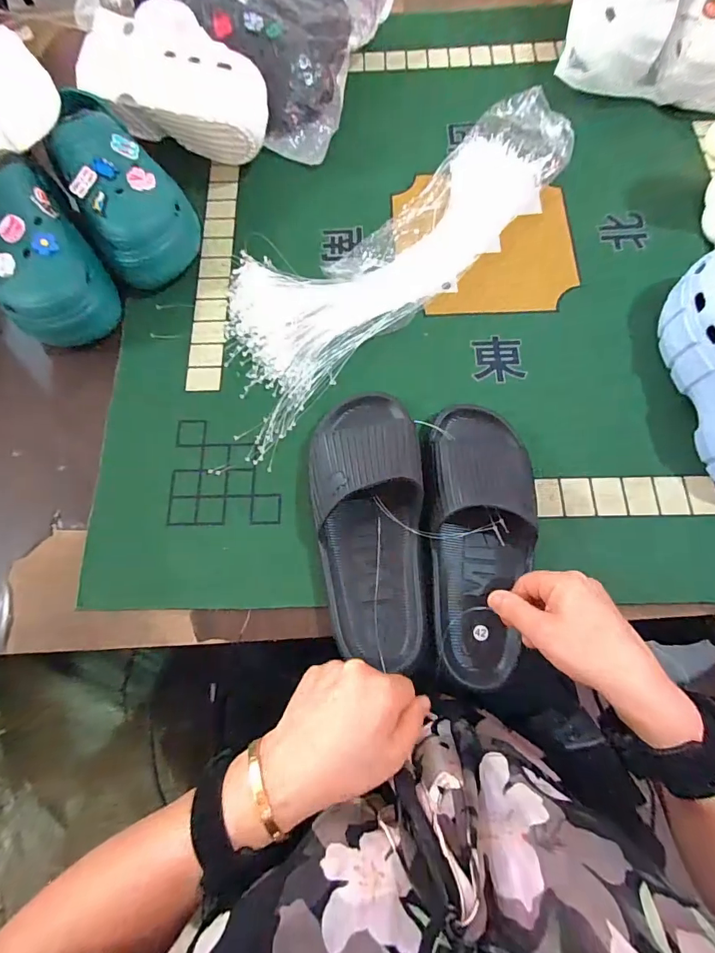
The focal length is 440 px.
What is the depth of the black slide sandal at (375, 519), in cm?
40.5
